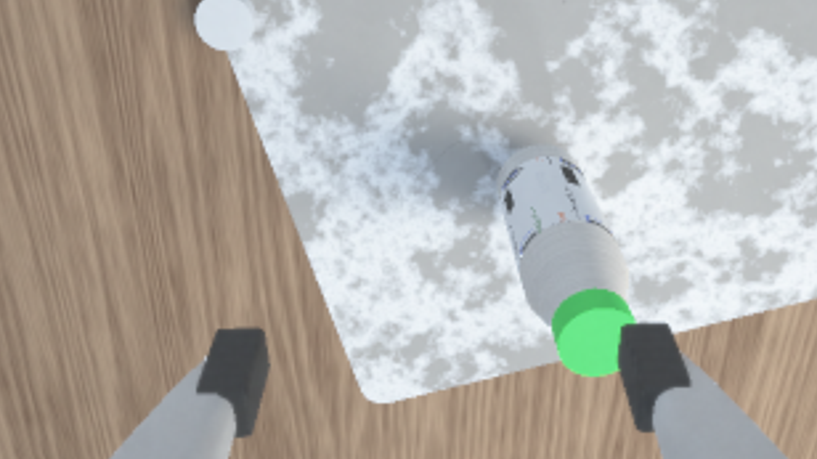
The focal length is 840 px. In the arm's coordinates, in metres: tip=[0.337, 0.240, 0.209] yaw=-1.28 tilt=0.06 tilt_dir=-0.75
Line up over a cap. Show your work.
Cap: at (226, 19)
Where the gripper would land: (407, 3)
Error right in the picture: about -0.077 m
Error up in the picture: about -0.003 m
Picture right, in the arm's axes = (cos(yaw), sin(yaw)) = (cos(-1.28), sin(-1.28)) = (0.287, -0.958)
Picture up, in the arm's axes = (-sin(yaw), cos(yaw)) = (0.958, 0.287)
Move = error right * picture right + error up * picture up = -0.077 * (0.287, -0.958) + (-0.003) * (0.958, 0.287) = (-0.025, 0.073) m
Target = tip + move = (0.337, 0.240) + (-0.025, 0.073) = (0.312, 0.313) m
Length of the move = sqrt((-0.025)^2 + 0.073^2) = 0.077 m
Lined up to begin with (within 0.02 m)? 0.077 >= 0.02, so no
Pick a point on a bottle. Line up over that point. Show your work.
Bottle: at (566, 256)
Where the gripper would land: (407, 3)
Error right in the picture: about 0.056 m
Error up in the picture: about -0.073 m
Picture right, in the arm's axes = (cos(yaw), sin(yaw)) = (cos(-1.28), sin(-1.28)) = (0.287, -0.958)
Picture up, in the arm's axes = (-sin(yaw), cos(yaw)) = (0.958, 0.287)
Move = error right * picture right + error up * picture up = 0.056 * (0.287, -0.958) + (-0.073) * (0.958, 0.287) = (-0.054, -0.075) m
Target = tip + move = (0.337, 0.240) + (-0.054, -0.075) = (0.283, 0.165) m
Length of the move = sqrt((-0.054)^2 + (-0.075)^2) = 0.092 m
Lined up to begin with (within 0.02 m)? 0.092 >= 0.02, so no
